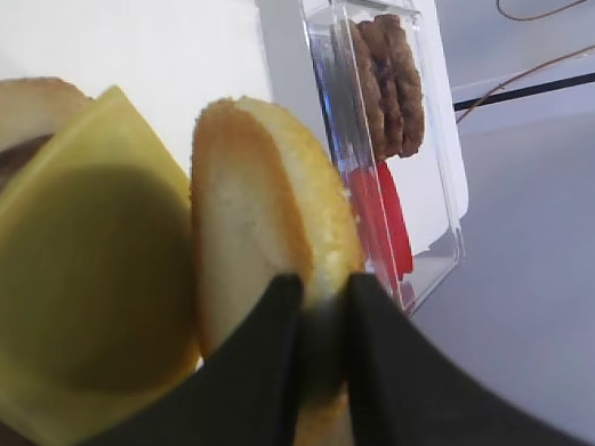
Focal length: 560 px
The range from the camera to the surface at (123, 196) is 168 mm.
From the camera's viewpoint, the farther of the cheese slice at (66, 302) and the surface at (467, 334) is the surface at (467, 334).
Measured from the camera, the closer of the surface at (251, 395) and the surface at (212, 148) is the surface at (251, 395).
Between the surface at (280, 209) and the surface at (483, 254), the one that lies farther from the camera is the surface at (483, 254).
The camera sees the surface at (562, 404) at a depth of 1708 mm.
